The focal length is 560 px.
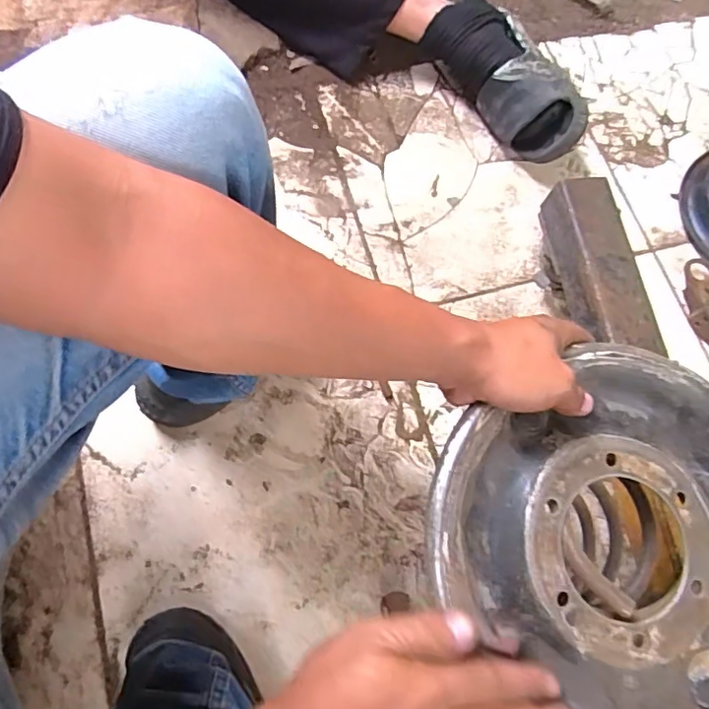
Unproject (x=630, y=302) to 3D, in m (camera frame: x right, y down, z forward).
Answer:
(0.293, -0.058, 0.593)

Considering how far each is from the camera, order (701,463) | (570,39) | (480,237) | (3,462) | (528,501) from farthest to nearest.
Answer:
1. (570,39)
2. (480,237)
3. (701,463)
4. (528,501)
5. (3,462)

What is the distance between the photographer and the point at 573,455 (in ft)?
1.292

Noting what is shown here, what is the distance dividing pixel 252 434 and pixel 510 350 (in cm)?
41.2

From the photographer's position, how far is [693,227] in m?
0.797

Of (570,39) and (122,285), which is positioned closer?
(122,285)

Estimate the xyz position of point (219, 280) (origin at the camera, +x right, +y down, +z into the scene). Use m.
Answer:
(-0.063, -0.036, 0.262)

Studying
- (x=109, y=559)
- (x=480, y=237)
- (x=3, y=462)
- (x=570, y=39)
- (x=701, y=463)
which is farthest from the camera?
(x=570, y=39)

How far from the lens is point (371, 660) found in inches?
12.59

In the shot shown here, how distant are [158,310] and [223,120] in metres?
0.105

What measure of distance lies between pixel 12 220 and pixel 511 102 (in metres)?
0.723

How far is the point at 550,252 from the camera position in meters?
0.678

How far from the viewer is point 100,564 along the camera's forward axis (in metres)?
0.635

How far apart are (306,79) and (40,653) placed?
2.682 feet

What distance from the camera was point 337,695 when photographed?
0.313 metres

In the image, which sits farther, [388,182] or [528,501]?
[388,182]

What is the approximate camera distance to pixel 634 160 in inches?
33.25

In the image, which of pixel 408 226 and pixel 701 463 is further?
pixel 408 226

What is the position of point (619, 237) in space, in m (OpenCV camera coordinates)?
(0.291, -0.131, 0.608)

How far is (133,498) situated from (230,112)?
19.96 inches

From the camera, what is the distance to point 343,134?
829 millimetres

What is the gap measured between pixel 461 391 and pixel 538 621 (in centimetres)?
15.5

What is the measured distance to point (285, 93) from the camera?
0.851 m
